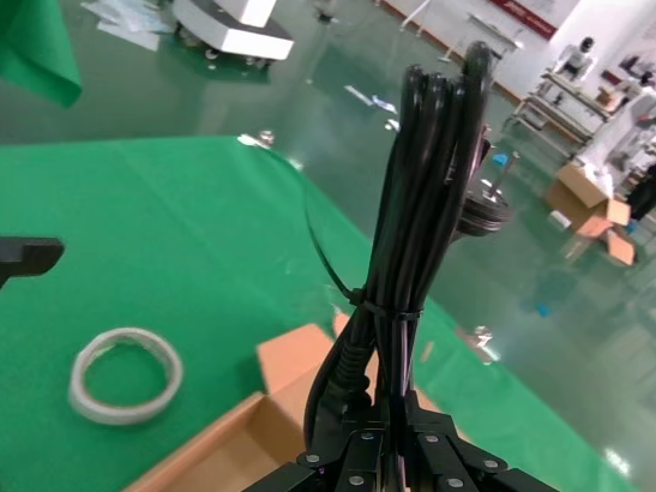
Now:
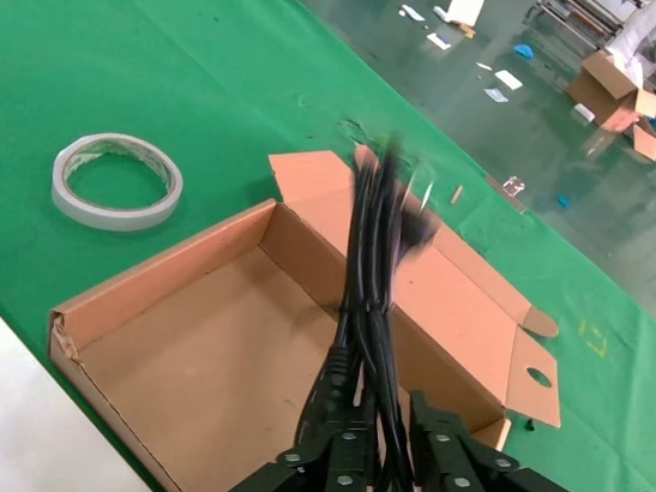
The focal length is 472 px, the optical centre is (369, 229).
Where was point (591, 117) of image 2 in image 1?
[567, 223]
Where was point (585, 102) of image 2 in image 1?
[561, 209]
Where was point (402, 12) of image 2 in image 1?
[388, 126]
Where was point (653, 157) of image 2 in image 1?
[628, 262]
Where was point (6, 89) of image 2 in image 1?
[37, 289]
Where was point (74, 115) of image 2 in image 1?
[92, 309]
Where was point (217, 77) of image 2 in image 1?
[216, 253]
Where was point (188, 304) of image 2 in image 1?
out of view
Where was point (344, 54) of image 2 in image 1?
[329, 213]
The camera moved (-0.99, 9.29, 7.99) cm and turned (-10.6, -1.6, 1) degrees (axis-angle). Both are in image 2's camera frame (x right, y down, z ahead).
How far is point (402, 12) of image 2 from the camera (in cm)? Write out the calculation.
In image 1: (388, 126)
Lens distortion: small
Corrected for the turn = (388, 126) rotated by (10.6, 1.6, -1) degrees = (400, 29)
Shift in y = 29 - 12 = 17 px
Pixels from centre = 29 - 229 = -200 px
Depth = (focal length * move down - pixels from centre * move ahead) / shift = (472 * 9.29 - (-200) * 7.99) / 17 = (4384.88 - (-1598)) / 17 = 5982.88 / 17 = 351.9 cm
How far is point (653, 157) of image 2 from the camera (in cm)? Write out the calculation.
In image 1: (628, 262)
Lens distortion: small
Corrected for the turn = (628, 262) rotated by (10.6, 1.6, -1) degrees = (647, 169)
Shift in y = 169 - 157 = 12 px
Pixels from centre = 169 - 229 = -60 px
Depth = (focal length * move down - pixels from centre * move ahead) / shift = (472 * 9.29 - (-60) * 7.99) / 12 = (4384.88 - (-479.4)) / 12 = 4864.28 / 12 = 405.4 cm
